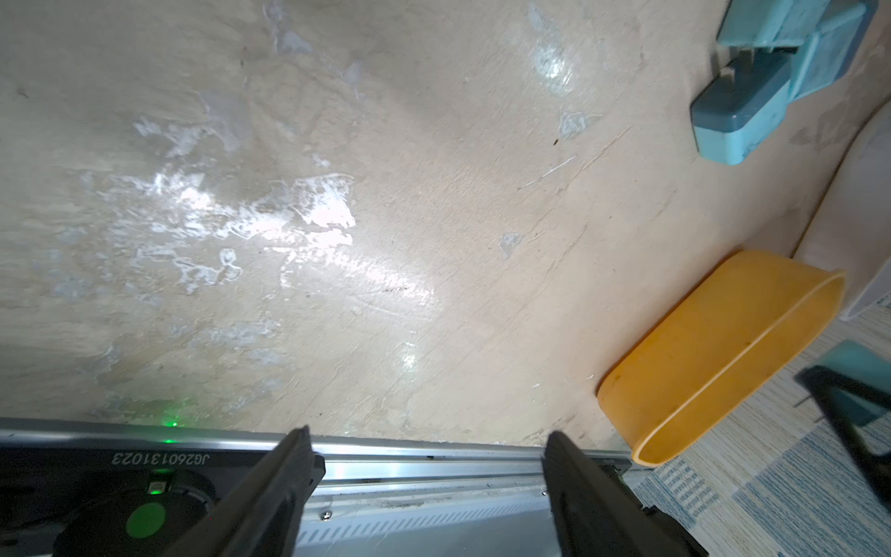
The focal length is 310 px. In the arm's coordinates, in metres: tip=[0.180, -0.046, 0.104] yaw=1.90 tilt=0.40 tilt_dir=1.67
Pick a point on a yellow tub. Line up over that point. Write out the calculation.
Yellow tub: pixel (756, 312)
Where the gripper would land: (368, 281)
Offset right in the image: about 0.323 m
Offset up in the image: about -0.081 m
Image right, in the arm's axes = (cos(yaw), sin(yaw)) = (cos(1.90), sin(1.90)) = (-0.323, 0.946)
Image up, in the arm's axes = (-sin(yaw), cos(yaw)) = (-0.946, -0.323)
Move = offset right * image right + offset up * image up = 0.323 * (-0.323, 0.946) + (-0.081) * (-0.946, -0.323) = (-0.028, 0.332) m
Target = tip + move = (0.180, -0.046) + (-0.028, 0.332) = (0.152, 0.286) m
Distance to move = sqrt((-0.028)^2 + 0.332^2) = 0.333 m
Lined up to begin with (within 0.02 m)? 0.333 >= 0.02, so no
